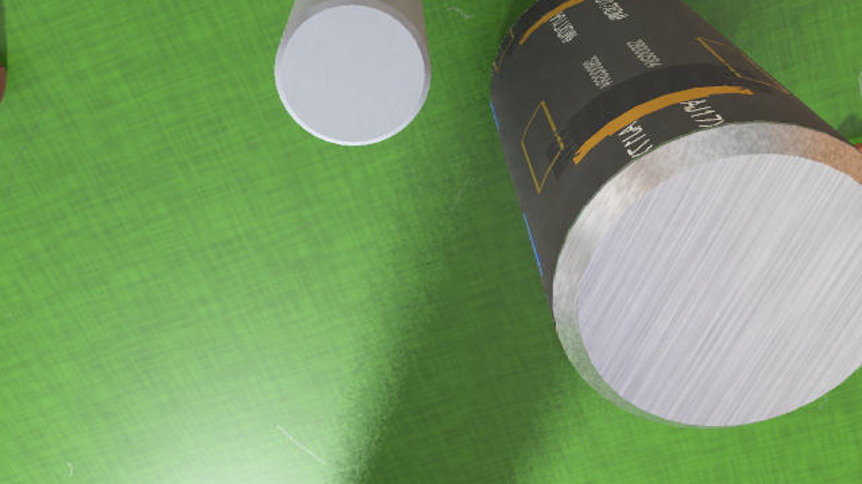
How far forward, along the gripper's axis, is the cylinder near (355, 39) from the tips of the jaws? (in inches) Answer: Roughly 4.2 inches ahead of the tips.
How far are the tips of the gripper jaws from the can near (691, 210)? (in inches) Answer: Estimated at 3.4 inches.
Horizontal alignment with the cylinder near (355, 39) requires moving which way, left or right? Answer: Pretty sure it's left.
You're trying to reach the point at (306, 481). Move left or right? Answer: My answer: left.
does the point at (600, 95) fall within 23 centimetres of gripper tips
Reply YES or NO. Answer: YES
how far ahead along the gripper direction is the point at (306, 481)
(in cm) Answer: About 19.3 centimetres.
